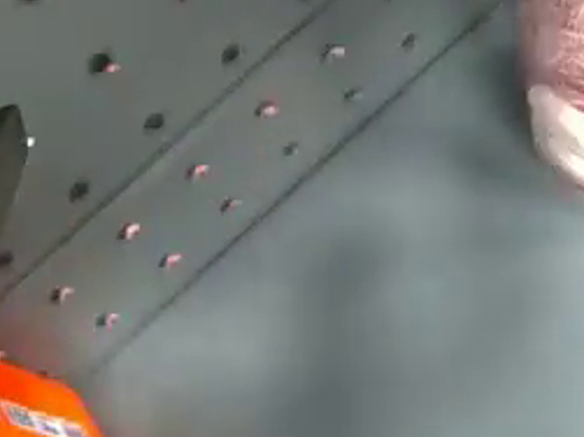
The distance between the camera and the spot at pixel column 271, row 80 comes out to 194 millimetres.
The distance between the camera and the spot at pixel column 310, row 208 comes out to 232 millimetres.
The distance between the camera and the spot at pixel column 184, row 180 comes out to 199 millimetres.
